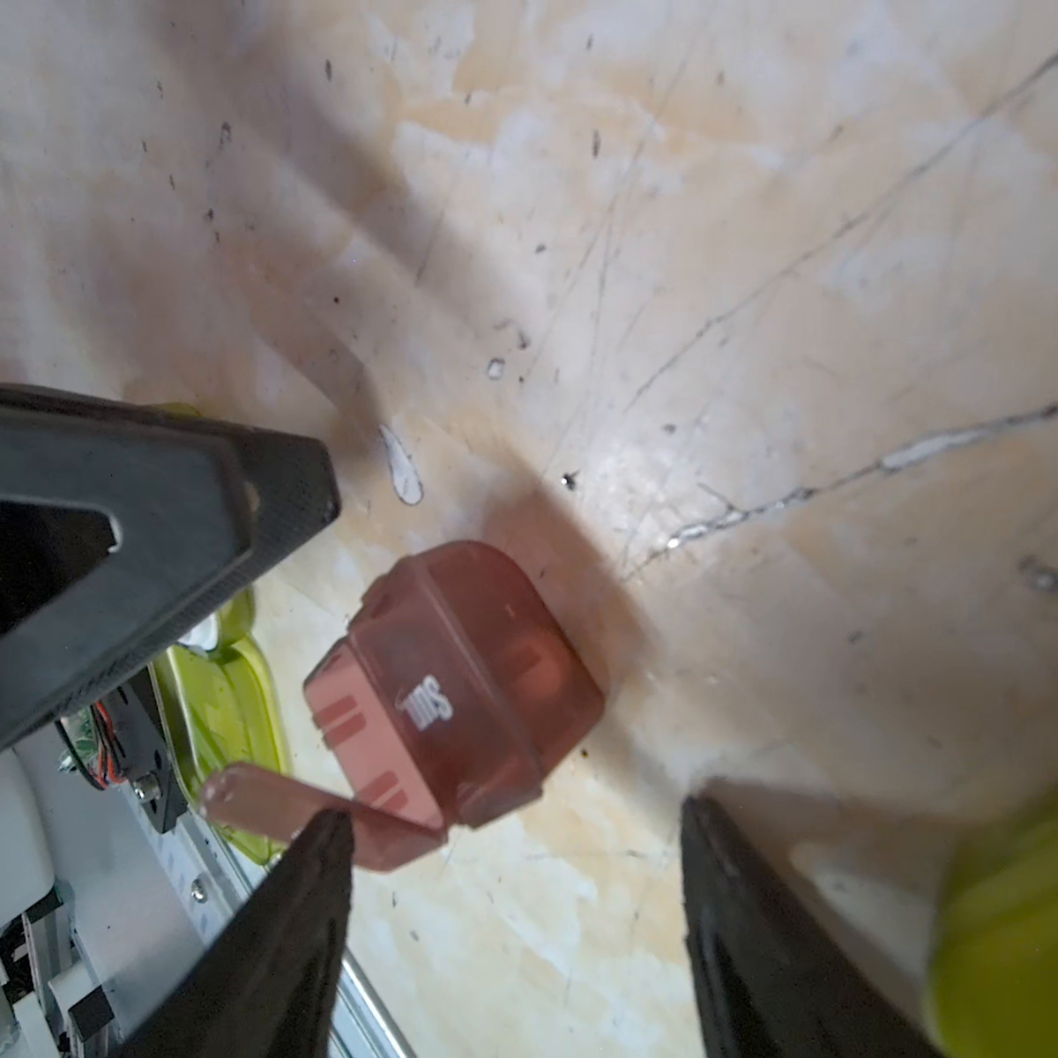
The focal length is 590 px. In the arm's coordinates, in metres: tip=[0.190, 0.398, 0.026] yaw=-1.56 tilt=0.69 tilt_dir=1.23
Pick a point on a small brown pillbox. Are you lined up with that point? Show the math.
Small brown pillbox: at (454, 677)
Spot straight below the gripper: (582, 785)
Offset right in the image ≈ -0.009 m
Offset up in the image ≈ 0.027 m
Image right, in the arm's axes = (cos(yaw), sin(yaw)) = (cos(-1.56), sin(-1.56)) = (0.011, -1.000)
Image up, in the arm's axes = (-sin(yaw), cos(yaw)) = (1.000, 0.011)
Move = offset right · image right + offset up · image up = -0.009 · (0.011, -1.000) + 0.027 · (1.000, 0.011) = (0.027, 0.009) m
New position = tip + move = (0.190, 0.398) + (0.027, 0.009) = (0.217, 0.407) m
Distance to move = √(0.027² + 0.009²) = 0.028 m
Lined up (within 0.02 m)? 0.028 ≥ 0.02, so no
